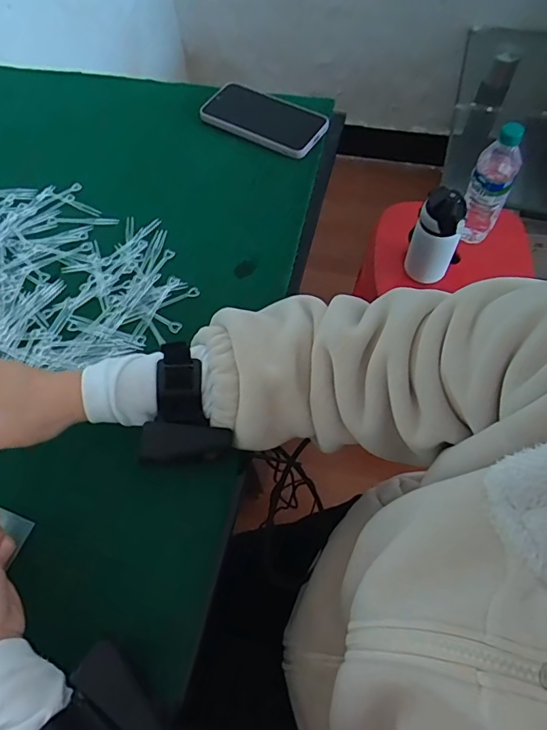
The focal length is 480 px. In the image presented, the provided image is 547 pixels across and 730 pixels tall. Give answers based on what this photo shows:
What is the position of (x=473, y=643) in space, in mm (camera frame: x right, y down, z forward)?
(100, 139, 241)

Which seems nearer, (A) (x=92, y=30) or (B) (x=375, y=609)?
(B) (x=375, y=609)

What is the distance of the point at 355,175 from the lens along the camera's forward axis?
151.2 cm

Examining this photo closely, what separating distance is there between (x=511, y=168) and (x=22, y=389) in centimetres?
77.4

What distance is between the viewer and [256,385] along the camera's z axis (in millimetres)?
373

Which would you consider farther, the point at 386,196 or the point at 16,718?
the point at 386,196

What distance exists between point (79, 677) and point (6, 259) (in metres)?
0.425

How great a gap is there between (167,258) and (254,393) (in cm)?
22.7

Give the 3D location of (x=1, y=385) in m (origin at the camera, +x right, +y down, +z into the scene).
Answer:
(-0.198, 0.015, 0.352)

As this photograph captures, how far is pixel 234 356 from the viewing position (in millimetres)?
380

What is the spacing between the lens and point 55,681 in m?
0.319

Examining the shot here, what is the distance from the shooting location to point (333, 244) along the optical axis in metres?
1.441

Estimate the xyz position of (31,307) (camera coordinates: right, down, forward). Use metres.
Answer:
(-0.250, -0.059, 0.501)

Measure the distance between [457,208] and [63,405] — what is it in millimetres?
618

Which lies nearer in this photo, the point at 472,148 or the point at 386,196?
the point at 472,148

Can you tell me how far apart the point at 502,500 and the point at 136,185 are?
2.068ft

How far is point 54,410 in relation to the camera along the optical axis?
0.369 metres

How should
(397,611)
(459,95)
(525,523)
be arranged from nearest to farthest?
(525,523), (397,611), (459,95)

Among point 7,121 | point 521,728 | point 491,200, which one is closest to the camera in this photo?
point 521,728

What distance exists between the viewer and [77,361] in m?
0.472

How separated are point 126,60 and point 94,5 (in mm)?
137

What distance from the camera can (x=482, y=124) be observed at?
1127 millimetres

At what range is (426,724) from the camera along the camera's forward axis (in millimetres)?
282
